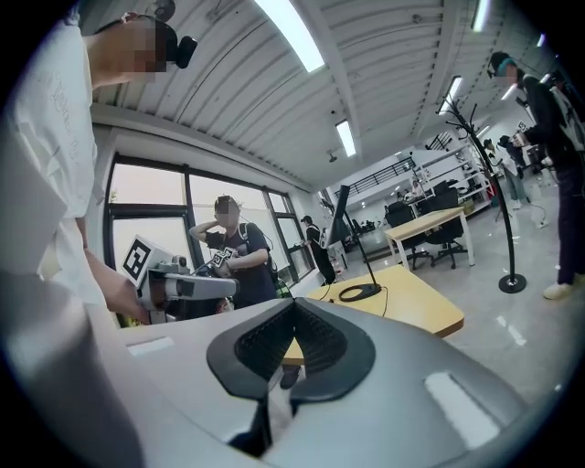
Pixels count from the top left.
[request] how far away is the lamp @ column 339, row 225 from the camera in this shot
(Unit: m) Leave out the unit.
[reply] 0.6
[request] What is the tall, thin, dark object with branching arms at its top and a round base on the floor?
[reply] A coat rack
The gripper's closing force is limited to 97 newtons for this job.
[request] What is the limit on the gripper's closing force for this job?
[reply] The closing force is limited to 97 newtons.
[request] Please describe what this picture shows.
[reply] A fisheye view from a gripper shows several people, some wearing head-mounted gear, in a large indoor workspace with desks, chairs and wide windows.
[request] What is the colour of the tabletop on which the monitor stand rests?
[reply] Yellow
